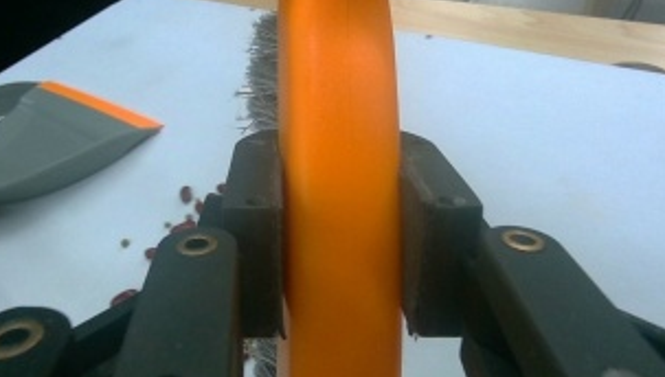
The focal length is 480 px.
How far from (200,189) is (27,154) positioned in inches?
6.65

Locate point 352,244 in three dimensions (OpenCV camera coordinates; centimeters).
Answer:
(0.3, 1.0, 8.5)

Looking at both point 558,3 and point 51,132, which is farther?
point 558,3

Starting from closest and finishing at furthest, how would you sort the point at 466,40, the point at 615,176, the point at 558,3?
the point at 615,176, the point at 466,40, the point at 558,3

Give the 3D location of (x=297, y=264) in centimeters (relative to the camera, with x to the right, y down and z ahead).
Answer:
(-0.6, 1.3, 8.5)

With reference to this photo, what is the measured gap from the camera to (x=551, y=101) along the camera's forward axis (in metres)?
0.329

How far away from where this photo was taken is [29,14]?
3.365 ft

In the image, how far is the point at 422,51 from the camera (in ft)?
1.295

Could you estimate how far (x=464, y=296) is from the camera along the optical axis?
8.1 centimetres

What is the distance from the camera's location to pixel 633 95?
324mm

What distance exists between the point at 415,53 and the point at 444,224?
340mm

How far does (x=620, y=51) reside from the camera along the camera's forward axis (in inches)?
15.25

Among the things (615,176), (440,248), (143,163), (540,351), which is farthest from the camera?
(143,163)

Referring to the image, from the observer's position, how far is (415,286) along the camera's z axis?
8.2cm

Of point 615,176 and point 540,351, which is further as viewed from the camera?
point 615,176

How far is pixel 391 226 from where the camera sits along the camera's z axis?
0.087 metres

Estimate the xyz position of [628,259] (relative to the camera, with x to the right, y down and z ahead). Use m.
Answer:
(0.142, 0.034, 0.241)

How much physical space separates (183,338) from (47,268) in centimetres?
28.2

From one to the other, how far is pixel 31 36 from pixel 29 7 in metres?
0.063

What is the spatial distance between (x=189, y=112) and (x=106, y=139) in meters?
0.072

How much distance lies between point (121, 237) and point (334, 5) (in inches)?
10.29

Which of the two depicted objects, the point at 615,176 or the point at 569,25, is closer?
the point at 615,176

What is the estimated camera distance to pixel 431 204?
7.7 centimetres
